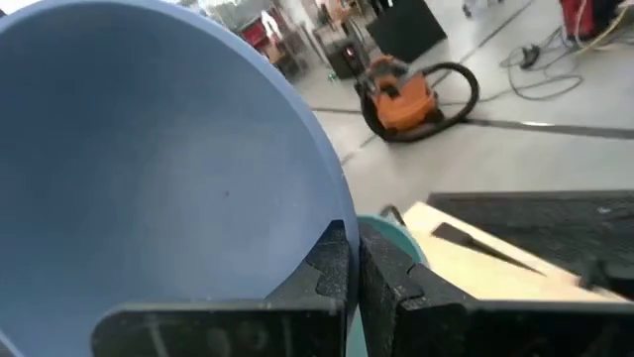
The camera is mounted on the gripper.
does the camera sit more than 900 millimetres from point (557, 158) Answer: Yes
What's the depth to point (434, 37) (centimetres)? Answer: 364.5 centimetres from the camera.
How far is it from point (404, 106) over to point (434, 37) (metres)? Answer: They're about 1.756 metres apart.
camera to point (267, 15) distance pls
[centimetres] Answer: About 511.7 centimetres from the camera.
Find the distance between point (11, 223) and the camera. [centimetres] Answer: Looks like 12.4 centimetres.
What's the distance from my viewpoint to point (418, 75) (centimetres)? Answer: It's 241.4 centimetres away.
